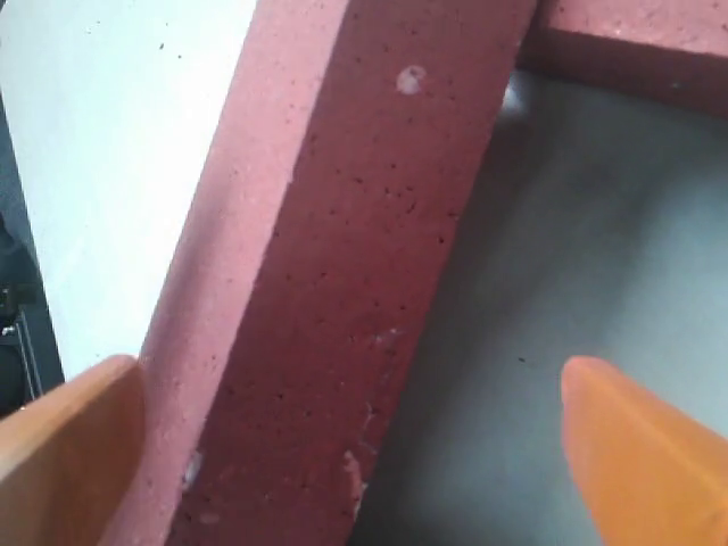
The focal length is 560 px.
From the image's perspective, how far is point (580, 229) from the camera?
20.8 centimetres

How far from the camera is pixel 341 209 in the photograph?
0.459ft

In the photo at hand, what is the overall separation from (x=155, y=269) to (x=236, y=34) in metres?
0.16

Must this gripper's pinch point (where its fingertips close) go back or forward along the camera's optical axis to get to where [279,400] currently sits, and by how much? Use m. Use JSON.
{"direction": "forward", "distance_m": 0.024}

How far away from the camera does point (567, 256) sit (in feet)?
0.69

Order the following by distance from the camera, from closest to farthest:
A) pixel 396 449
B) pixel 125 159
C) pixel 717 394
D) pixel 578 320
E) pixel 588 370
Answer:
pixel 588 370, pixel 717 394, pixel 578 320, pixel 396 449, pixel 125 159

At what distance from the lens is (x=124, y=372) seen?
10.7 cm

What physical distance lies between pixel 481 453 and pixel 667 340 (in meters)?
0.08

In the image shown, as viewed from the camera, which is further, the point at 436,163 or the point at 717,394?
the point at 717,394

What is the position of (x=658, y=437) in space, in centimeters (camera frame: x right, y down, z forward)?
(4.6, 2.9, 8.8)

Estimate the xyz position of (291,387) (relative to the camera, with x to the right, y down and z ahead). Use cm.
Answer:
(-1.8, 3.5, 14.5)

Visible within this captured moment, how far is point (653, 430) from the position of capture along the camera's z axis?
0.291ft

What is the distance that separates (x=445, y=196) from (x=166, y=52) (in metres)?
0.33

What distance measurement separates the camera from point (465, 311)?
0.761 feet

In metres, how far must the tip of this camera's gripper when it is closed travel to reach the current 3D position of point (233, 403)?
0.04

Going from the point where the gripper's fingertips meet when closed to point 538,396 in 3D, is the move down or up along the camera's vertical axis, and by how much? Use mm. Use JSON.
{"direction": "down", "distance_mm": 23}

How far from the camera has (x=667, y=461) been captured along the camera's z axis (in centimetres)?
8.5

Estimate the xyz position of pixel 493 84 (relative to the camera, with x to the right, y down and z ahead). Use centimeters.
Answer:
(3.5, -4.4, 14.9)

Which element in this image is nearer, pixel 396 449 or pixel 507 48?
pixel 507 48

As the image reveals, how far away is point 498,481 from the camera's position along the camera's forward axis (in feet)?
0.70

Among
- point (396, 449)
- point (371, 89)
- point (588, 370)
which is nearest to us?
point (588, 370)

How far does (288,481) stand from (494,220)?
13.1cm

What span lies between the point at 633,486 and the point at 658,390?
106 mm

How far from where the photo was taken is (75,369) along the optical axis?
1.407 ft

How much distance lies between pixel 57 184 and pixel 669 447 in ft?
1.72

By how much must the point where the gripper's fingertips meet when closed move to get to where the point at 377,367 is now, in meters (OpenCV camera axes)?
(0.005, 0.000, 0.032)

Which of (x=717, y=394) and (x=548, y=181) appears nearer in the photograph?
(x=717, y=394)
